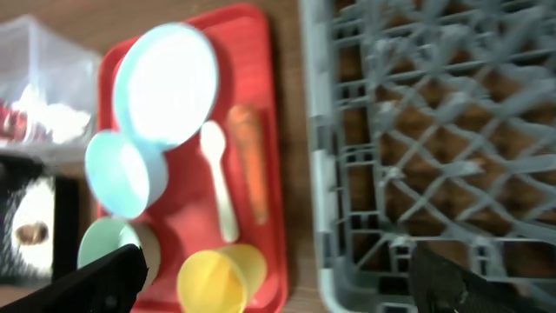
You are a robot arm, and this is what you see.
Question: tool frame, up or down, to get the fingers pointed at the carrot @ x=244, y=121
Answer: down

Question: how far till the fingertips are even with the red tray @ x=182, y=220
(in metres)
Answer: 0.244 m

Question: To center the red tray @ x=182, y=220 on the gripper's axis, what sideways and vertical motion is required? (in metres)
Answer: 0.129 m to the left; 0.171 m down

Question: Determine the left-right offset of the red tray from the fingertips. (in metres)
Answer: 0.129 m to the left

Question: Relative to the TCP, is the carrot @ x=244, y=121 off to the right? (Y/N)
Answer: N

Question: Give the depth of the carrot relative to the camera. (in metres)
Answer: 0.330 m

